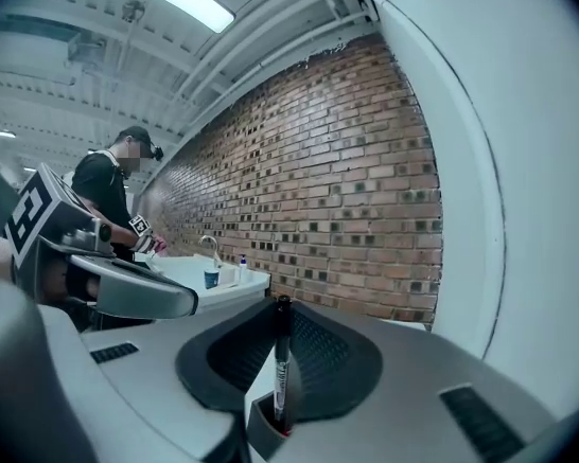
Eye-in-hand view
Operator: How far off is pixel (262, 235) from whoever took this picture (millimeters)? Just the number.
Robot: 985
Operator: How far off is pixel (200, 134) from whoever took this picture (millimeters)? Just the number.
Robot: 1714
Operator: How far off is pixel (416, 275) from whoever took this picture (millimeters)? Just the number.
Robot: 531
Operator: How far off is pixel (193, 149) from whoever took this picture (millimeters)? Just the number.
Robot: 1789
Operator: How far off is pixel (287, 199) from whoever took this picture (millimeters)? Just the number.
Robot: 891
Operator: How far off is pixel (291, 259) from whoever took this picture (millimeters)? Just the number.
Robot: 860
